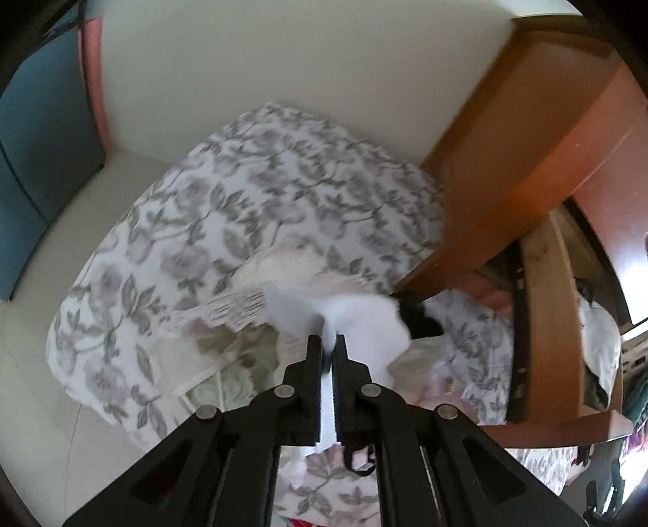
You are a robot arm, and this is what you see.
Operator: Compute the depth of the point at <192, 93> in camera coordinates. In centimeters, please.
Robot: Roughly 53.6 centimeters.
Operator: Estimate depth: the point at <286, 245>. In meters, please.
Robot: Roughly 0.341 meters.
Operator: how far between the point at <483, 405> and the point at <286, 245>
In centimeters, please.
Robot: Roughly 41.3 centimeters.
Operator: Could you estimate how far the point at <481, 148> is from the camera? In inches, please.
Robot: Roughly 10.8 inches.
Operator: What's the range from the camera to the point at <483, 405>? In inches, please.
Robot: Roughly 12.3 inches.
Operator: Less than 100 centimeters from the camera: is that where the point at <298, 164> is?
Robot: Yes.
